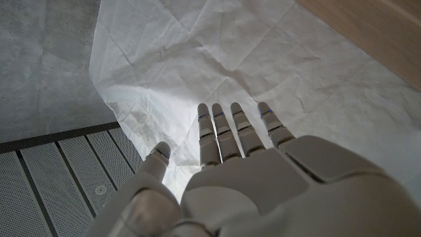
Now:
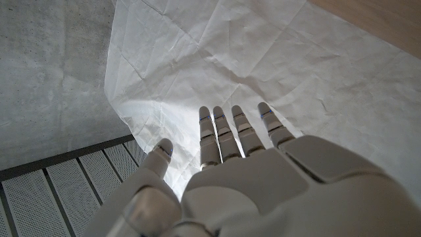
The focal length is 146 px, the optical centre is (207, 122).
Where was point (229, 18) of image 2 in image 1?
[222, 10]
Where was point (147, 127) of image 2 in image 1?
[132, 114]
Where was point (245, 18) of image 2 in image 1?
[236, 11]
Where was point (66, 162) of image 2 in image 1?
[44, 145]
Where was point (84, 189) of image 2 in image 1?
[63, 175]
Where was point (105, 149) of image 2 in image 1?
[88, 135]
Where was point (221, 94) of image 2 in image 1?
[208, 85]
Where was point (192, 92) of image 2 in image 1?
[180, 81]
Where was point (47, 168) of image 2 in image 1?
[21, 150]
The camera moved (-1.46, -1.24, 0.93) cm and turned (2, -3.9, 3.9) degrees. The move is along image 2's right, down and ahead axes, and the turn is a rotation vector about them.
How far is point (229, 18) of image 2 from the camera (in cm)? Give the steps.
Match in image 1: (222, 10)
Lens distortion: small, but non-square pixels can throw off triangulation
Depth by eye ~ 48.0 cm
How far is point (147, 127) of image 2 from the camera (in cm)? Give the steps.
Match in image 1: (132, 114)
Lens distortion: small
With the camera's turn undone = (132, 114) rotated by (-2, 3.9, -3.9) degrees = (144, 124)
Disparity in x = 144 - 147 = -3 px, too small to triangulate
Depth by eye ~ 78.5 cm
